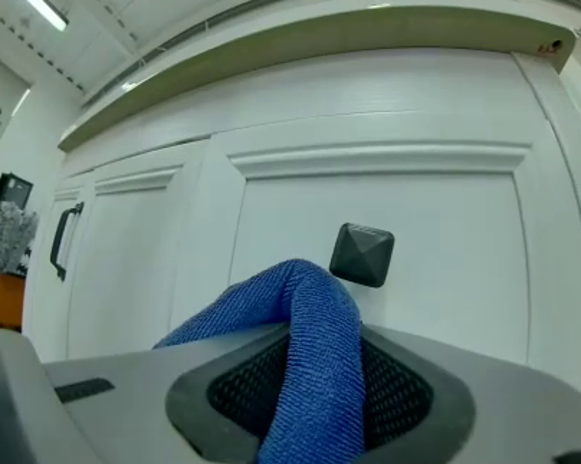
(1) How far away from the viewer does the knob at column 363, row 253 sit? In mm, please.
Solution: About 102 millimetres
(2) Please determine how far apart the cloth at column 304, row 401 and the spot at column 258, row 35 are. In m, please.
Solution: About 0.275 metres
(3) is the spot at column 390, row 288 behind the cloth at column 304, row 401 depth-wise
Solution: Yep
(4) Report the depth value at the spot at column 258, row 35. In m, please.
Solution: About 0.166 metres
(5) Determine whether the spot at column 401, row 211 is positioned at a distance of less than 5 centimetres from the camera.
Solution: Nope
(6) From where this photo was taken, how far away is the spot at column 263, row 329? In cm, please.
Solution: About 9.9 centimetres
